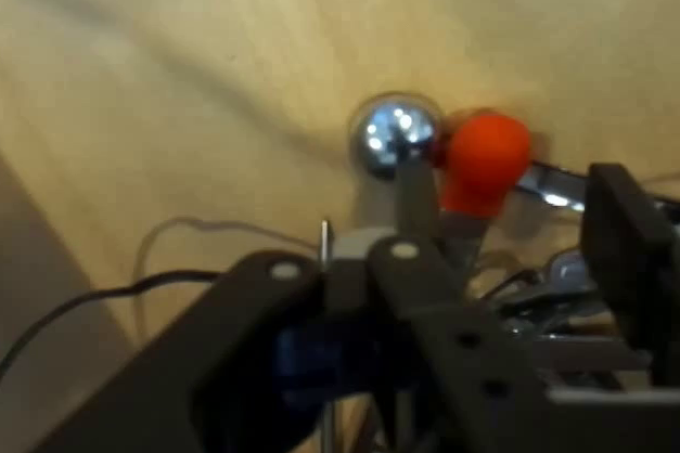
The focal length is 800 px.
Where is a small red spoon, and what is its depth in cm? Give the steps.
Pixel: (487, 159)
Opposite edges: (467, 214), (500, 113)
Size in the image = √((500 − 467)² + (214 − 113)²) = 106 px
True size ≈ 2.5 cm
Distance = focal length × true size ÷ size in the image = 800 × 2.5 ÷ 106 = 18.9 cm
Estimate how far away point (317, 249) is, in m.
0.20
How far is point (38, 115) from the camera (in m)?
0.18
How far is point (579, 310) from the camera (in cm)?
18.7
